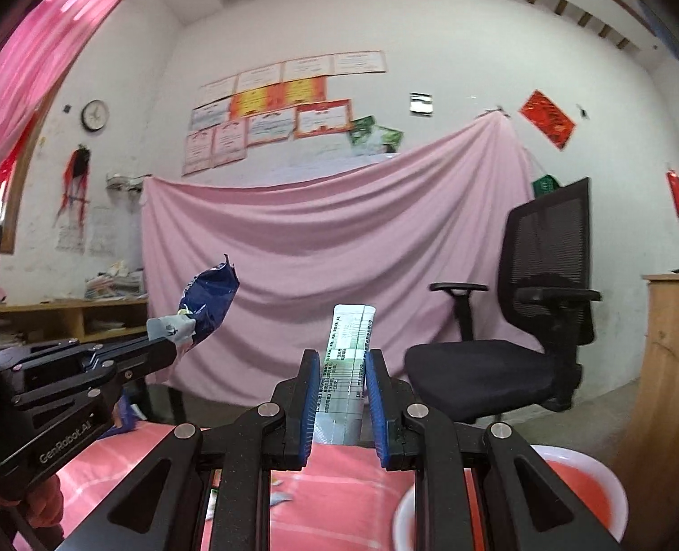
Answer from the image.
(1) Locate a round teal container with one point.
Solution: not in view
